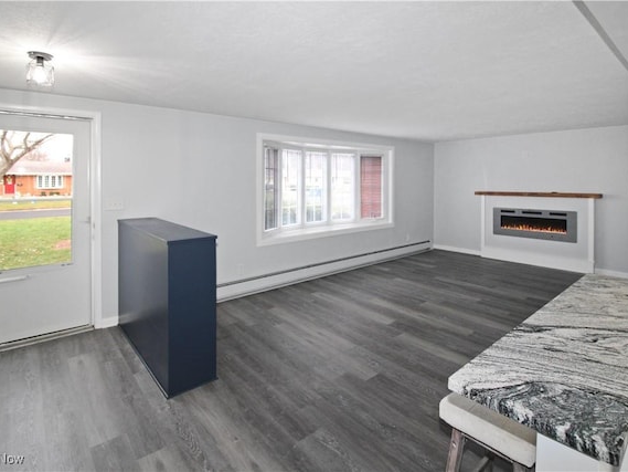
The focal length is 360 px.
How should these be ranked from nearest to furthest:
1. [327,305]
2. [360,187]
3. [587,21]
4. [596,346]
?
1. [596,346]
2. [587,21]
3. [327,305]
4. [360,187]

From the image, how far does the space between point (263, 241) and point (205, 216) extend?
0.89m

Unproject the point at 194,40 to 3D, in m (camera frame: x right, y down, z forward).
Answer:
(-0.70, -1.14, 2.11)

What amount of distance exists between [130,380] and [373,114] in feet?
12.0

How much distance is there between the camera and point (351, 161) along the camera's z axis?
6392mm

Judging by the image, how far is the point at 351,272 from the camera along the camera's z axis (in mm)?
5919

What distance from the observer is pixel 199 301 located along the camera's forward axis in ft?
8.71

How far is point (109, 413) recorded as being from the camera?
2324 mm

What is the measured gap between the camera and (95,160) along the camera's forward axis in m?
3.60

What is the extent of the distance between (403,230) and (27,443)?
20.4ft

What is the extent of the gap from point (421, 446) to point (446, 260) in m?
5.09

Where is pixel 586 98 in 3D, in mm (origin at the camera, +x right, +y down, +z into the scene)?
(2800, -1404, 3694)

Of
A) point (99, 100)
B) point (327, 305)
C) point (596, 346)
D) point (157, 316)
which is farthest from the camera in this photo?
point (327, 305)

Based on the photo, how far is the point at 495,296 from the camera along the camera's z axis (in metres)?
4.63

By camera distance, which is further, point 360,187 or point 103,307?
point 360,187

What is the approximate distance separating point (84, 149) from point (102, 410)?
8.20 feet

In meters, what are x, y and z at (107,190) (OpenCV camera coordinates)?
(-2.08, -0.45, 3.65)

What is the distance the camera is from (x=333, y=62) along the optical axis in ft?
8.18

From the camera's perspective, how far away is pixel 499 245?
675cm

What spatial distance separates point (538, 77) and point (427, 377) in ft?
8.43

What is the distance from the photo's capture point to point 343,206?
6408 millimetres

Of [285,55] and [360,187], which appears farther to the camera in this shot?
[360,187]
